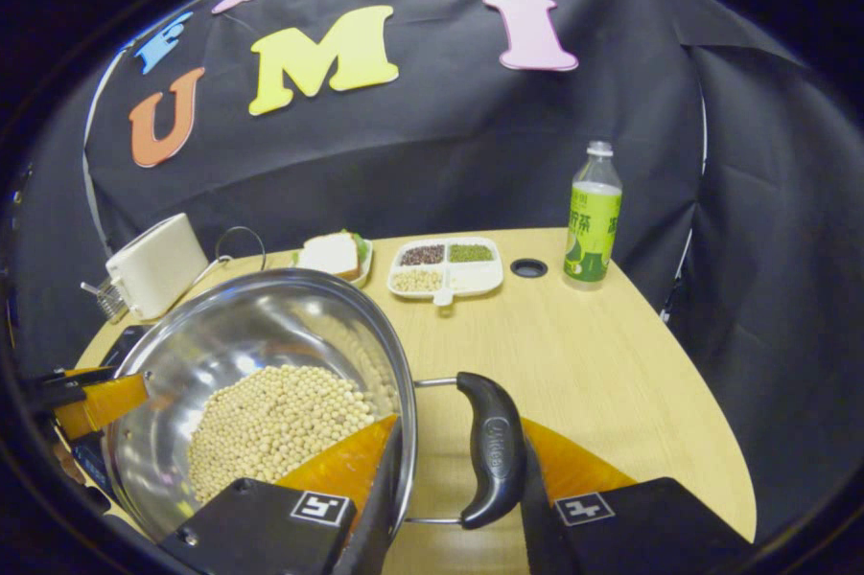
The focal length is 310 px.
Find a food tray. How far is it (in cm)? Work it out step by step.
Pixel: (469, 277)
Endpoints: (389, 274), (503, 268)
Size in pixels = √((503 - 389)² + (274 - 268)²) = 114 px
Real size ≈ 16.6 cm
Distance = focal length × real size / size in pixels = 310 × 16.6 / 114 = 45.1 cm
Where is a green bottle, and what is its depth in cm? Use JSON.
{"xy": [596, 193], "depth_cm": 30.4}
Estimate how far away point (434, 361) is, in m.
0.315
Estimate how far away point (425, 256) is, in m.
0.486
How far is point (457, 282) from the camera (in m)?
0.413
